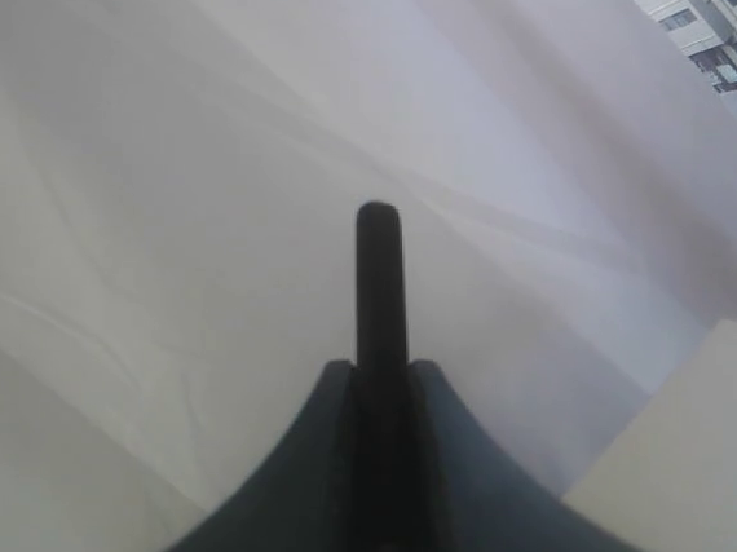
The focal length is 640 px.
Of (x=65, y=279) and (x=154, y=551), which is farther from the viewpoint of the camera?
(x=154, y=551)

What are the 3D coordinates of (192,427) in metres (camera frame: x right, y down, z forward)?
(-0.111, 0.095, 0.410)

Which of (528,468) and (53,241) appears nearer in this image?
(53,241)

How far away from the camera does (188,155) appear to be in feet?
1.269

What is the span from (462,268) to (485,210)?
4.1 centimetres

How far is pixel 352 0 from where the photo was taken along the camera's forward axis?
38.6 cm

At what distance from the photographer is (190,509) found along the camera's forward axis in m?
0.419

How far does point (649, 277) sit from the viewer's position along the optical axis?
1.413ft

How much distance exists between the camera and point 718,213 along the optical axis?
0.429m

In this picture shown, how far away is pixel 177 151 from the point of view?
0.386 meters

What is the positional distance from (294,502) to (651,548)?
0.279m

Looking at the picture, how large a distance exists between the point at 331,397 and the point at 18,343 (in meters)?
0.355

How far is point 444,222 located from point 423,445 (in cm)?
32.7

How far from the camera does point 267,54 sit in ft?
1.261

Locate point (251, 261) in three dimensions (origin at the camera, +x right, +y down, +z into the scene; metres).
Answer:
(-0.074, -0.009, 0.400)

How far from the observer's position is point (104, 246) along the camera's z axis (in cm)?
38.9

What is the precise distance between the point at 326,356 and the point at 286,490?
33.7 cm

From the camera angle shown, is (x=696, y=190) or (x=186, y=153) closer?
(x=186, y=153)

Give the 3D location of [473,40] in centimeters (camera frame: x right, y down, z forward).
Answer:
(6.7, -14.9, 39.8)

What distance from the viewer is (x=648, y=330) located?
17.17 inches

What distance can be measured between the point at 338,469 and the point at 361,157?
329 millimetres
